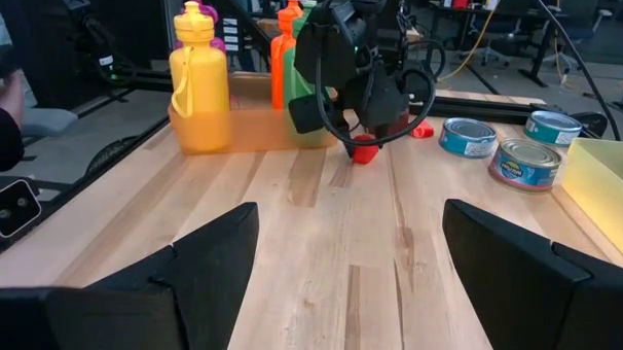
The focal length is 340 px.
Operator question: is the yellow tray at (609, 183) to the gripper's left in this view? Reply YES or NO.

NO

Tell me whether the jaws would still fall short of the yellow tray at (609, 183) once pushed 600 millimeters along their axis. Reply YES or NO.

NO

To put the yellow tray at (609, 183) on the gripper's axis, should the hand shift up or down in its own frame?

down

